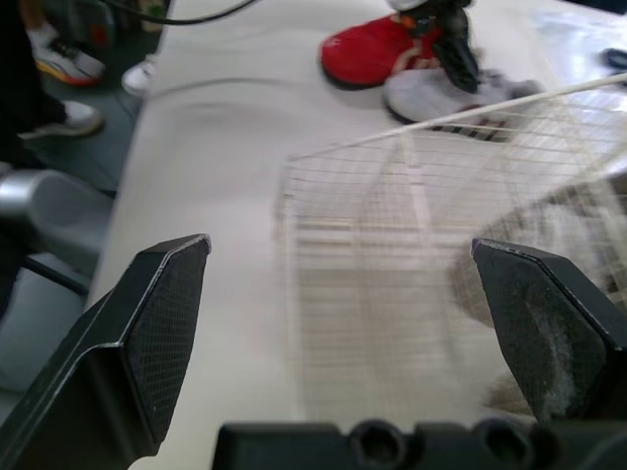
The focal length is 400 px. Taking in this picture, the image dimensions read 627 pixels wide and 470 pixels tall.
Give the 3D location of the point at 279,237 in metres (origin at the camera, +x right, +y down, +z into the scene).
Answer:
(-0.027, 0.002, 0.310)

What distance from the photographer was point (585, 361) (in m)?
0.061

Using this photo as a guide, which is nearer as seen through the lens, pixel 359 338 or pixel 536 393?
pixel 536 393

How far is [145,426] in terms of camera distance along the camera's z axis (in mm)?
65

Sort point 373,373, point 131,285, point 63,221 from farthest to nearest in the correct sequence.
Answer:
point 63,221 → point 373,373 → point 131,285

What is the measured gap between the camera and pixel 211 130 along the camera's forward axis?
34.9cm

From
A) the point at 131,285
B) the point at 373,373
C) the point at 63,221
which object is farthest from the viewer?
the point at 63,221

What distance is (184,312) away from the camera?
0.082 metres

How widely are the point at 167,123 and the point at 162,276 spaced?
31.2cm

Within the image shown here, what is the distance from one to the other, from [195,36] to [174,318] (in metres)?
0.403

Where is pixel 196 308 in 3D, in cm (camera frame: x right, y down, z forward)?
(-2.8, 1.7, 9.3)

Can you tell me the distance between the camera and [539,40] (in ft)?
1.677

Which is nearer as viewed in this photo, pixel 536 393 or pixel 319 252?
pixel 536 393

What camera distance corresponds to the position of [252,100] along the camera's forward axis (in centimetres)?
37.4

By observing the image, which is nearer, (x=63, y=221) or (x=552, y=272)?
(x=552, y=272)

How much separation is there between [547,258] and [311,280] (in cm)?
22.9

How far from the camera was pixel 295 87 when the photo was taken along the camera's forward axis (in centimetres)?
39.3

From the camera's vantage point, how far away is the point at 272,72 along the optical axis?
39.7 cm

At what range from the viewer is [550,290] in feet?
0.228

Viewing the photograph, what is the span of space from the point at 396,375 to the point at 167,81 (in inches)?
12.85

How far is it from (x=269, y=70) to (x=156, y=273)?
0.371 metres

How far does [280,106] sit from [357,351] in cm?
23.5

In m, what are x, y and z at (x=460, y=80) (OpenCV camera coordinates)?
(0.138, -0.145, 0.366)
